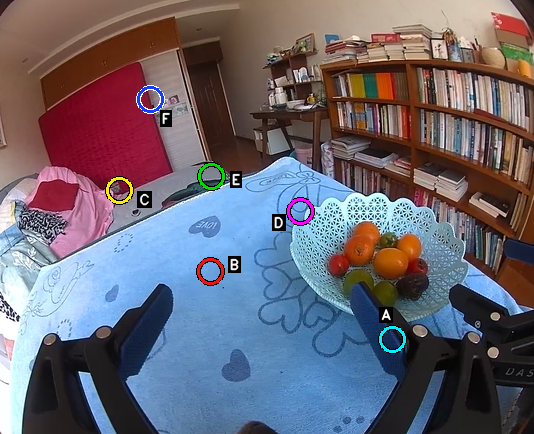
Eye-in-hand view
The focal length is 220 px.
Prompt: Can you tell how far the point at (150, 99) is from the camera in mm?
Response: 2614

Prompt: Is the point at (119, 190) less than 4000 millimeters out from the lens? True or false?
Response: true

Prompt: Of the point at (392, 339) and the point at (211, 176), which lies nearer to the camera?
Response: point at (392, 339)

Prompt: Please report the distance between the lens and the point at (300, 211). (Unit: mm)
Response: 397

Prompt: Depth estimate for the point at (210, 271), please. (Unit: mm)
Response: 315

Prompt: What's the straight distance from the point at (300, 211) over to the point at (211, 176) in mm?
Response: 1530

